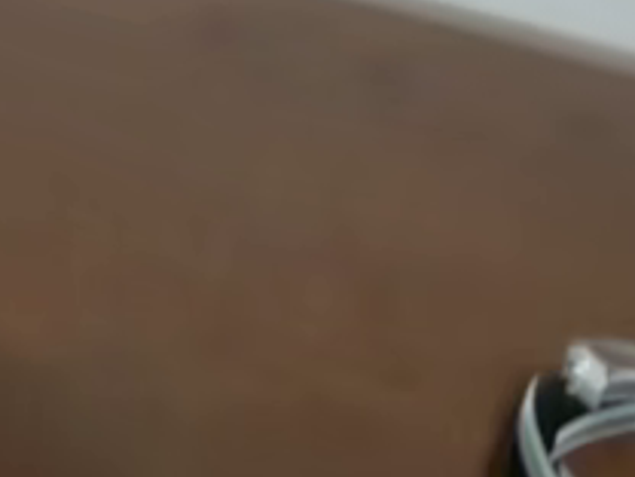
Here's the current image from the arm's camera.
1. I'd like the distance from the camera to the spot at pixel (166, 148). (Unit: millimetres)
That's 418 mm.
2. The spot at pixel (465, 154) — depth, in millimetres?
About 479 mm from the camera.
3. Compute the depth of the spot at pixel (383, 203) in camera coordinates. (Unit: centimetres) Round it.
The spot at pixel (383, 203) sits about 43 cm away.
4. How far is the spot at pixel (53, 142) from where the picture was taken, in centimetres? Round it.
Estimated at 40 cm.
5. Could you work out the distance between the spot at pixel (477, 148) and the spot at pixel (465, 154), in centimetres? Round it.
The distance is about 1 cm.
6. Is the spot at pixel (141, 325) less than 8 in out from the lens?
Nope.
